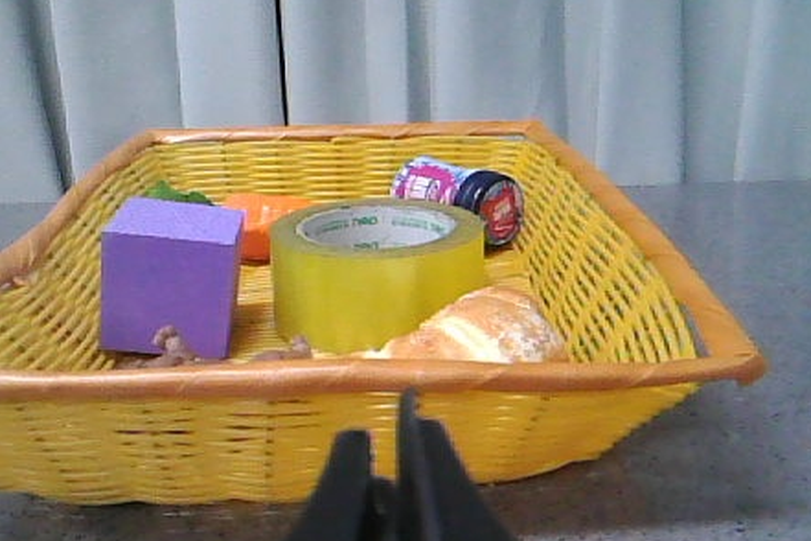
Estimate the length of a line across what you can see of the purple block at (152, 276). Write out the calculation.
Real size ≈ 6.1 cm
Opposite edges: (102, 272), (238, 283)
Size in pixels = √((238 - 102)² + (283 - 272)²) = 136 px
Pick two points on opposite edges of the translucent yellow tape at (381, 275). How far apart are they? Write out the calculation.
Real size ≈ 10.4 cm
Opposite edges: (273, 284), (485, 264)
Size in pixels = √((485 - 273)² + (284 - 264)²) = 213 px
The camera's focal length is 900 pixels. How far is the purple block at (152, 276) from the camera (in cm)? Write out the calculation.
Depth = focal length · real size / size in pixels = 900 · 6.1 / 136 = 40.4 cm
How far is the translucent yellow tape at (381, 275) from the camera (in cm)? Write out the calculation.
Depth = focal length · real size / size in pixels = 900 · 10.4 / 213 = 43.9 cm
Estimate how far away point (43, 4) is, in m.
0.756
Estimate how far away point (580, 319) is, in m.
0.416
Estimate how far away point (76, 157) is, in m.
0.780
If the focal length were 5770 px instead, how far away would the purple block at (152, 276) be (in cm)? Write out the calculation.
Depth = focal length · real size / size in pixels = 5770 · 6.1 / 136 = 258.8 cm
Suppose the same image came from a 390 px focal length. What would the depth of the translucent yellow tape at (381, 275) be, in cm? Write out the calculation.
Depth = focal length · real size / size in pixels = 390 · 10.4 / 213 = 19.0 cm
